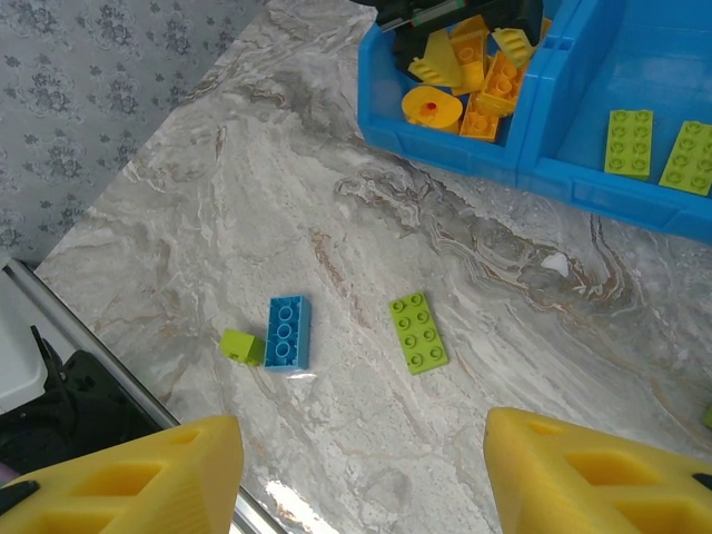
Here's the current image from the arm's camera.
Suppose this photo were printed on window glass so it reads correctly from indoors. Seen from indoors, is the lime brick located at (629,147) to the left or right of the blue brick located at (290,312)?
=> right
To push the lime brick located at (629,147) off the nearer of the photo's left and right edges, which side of it do I poke, left or right?
=> left
To tap the blue brick located at (290,312) on the edge nearest to the gripper, which edge should the gripper aim for, right or left as seen by the camera?
=> right
Were the orange lego located at (481,127) moved across to the gripper's other side, would it appear left of the gripper in the image?
=> yes
